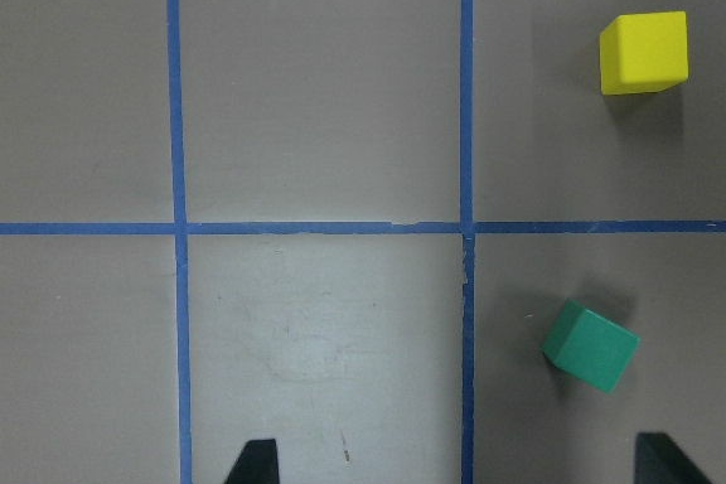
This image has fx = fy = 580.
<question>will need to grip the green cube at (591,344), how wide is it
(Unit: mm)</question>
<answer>It measures about 63 millimeters.</answer>
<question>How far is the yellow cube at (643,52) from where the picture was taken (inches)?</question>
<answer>Roughly 16.7 inches.</answer>
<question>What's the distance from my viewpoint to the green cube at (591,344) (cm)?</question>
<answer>43.5 centimeters or so.</answer>
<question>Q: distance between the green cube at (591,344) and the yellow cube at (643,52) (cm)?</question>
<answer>About 21.7 centimeters.</answer>
